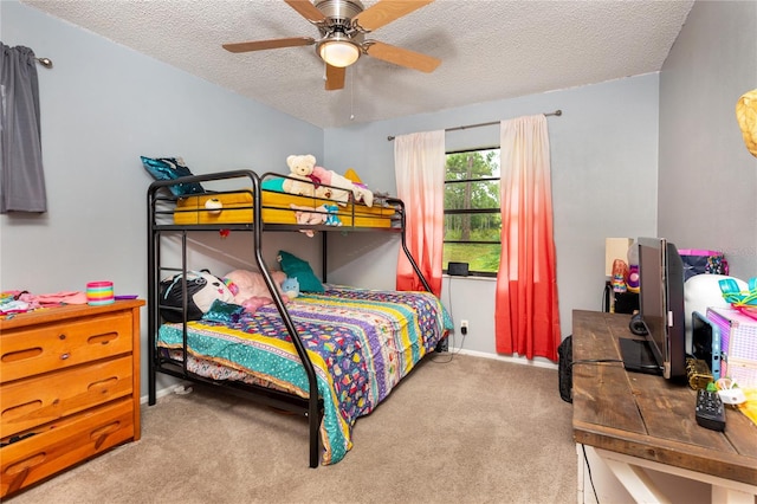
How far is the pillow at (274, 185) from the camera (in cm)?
229.3
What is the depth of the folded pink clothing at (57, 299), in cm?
182.1
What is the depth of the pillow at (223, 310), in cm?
235.5
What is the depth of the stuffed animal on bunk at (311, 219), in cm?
243.9
